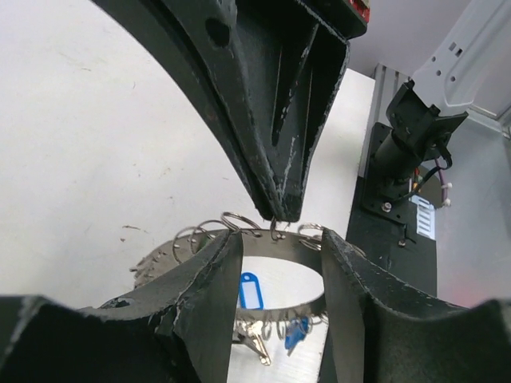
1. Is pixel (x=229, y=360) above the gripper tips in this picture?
no
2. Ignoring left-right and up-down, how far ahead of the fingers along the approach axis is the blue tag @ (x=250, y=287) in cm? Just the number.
7.7
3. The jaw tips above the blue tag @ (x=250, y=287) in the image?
yes
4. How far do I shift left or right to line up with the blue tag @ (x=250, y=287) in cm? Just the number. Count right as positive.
-3.5
